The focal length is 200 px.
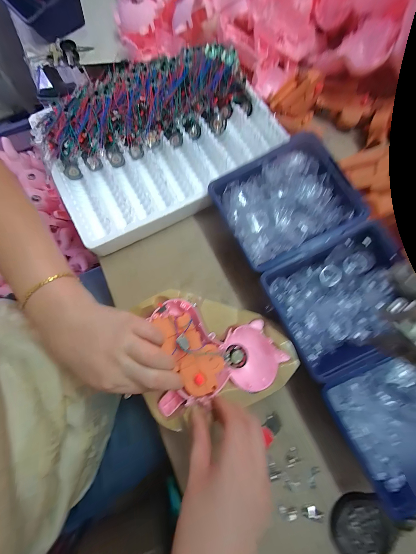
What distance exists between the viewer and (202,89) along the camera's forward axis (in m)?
0.303

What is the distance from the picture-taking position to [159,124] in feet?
1.021

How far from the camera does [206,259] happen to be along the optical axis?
0.321 metres

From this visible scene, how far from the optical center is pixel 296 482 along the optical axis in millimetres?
253

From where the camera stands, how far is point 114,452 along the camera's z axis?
30.4 cm

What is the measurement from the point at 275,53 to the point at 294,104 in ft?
0.370

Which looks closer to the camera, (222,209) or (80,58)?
(222,209)

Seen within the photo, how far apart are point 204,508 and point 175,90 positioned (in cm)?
48.1

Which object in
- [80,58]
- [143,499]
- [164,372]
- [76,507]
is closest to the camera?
[164,372]

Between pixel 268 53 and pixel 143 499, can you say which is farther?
pixel 143 499

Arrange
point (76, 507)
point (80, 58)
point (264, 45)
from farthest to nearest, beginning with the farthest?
point (80, 58) > point (264, 45) > point (76, 507)

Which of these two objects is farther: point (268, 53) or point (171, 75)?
point (268, 53)

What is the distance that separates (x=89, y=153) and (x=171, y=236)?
17.7cm

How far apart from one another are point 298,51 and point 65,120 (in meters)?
0.416

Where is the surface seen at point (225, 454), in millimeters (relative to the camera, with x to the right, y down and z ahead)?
(15, 148, 168)

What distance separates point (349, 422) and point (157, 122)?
478 millimetres

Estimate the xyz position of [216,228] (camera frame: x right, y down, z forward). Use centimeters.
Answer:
(1.4, -7.5, 31.3)

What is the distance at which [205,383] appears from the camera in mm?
219

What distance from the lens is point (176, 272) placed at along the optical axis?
317mm

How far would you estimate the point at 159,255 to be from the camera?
31.8cm

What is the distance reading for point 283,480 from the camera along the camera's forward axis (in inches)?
10.01

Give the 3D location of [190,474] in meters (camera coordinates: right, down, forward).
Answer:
(-0.014, 0.163, 0.166)

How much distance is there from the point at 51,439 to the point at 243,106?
20.38 inches
